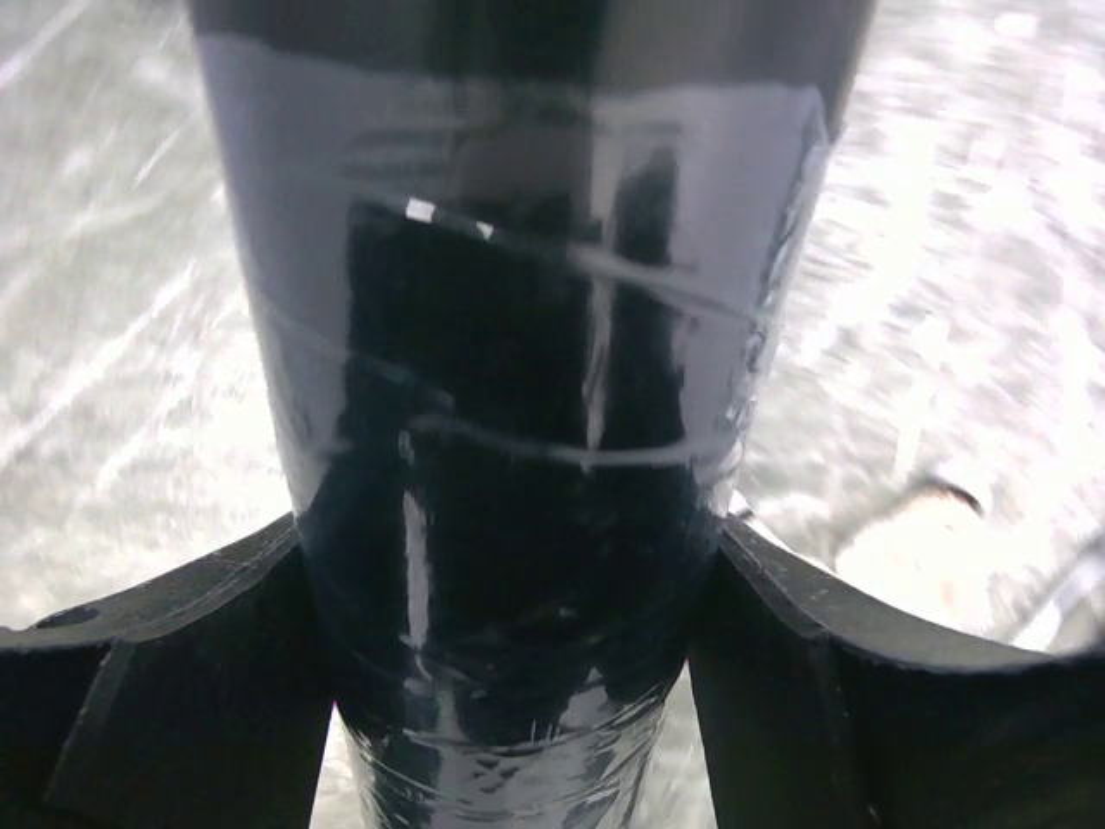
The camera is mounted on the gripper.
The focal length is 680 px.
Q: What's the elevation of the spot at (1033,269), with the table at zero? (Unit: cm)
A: 0 centimetres
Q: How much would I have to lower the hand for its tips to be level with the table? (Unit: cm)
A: 18 centimetres
